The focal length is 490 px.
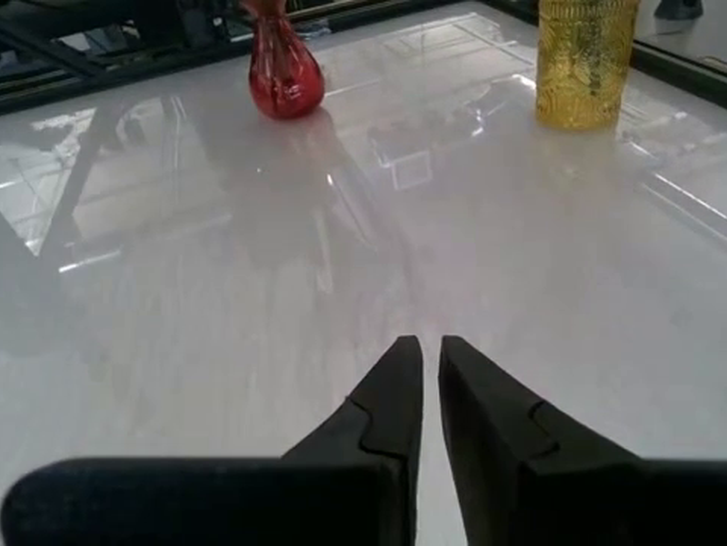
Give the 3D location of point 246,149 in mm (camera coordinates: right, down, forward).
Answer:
(-102, -108, 430)

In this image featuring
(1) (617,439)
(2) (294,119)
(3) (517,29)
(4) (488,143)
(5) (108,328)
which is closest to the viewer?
(1) (617,439)

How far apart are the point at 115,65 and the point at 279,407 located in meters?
0.58

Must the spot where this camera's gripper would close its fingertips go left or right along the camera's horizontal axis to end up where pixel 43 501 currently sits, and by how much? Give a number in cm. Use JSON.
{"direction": "left", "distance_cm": 3.8}

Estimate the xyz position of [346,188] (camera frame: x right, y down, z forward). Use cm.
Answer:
(-1.2, -6.1, 35.4)

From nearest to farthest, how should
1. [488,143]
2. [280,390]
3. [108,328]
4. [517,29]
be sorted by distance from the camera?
[280,390] → [108,328] → [488,143] → [517,29]

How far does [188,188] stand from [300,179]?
0.09 m

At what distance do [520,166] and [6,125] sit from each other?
58.4 centimetres

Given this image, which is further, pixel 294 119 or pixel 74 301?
pixel 294 119

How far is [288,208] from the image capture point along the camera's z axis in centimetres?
34.7

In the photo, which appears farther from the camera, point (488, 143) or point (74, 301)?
point (488, 143)

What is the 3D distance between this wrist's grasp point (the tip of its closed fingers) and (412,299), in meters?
0.15

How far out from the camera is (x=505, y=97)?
1.387 feet

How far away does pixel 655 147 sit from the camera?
0.33 meters

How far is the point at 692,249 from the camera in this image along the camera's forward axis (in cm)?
25.0

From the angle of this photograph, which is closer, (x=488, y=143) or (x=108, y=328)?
(x=108, y=328)

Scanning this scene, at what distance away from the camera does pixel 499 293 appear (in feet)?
0.82

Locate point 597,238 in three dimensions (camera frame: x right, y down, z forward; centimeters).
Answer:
(13.2, -1.9, 26.9)

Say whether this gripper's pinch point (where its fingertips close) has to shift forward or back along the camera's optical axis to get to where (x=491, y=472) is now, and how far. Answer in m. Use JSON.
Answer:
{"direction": "back", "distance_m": 0.044}

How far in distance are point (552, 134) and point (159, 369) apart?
1.023ft

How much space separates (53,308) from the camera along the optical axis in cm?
30.4

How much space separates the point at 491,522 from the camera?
0.214 feet

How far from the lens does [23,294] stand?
32.0 cm

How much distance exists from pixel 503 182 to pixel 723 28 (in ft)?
10.26

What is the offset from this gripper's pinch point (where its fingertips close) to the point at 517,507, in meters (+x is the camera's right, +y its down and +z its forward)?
(0.002, 0.008, -0.053)

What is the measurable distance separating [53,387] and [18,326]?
67mm

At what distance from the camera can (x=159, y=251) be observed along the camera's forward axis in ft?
1.09
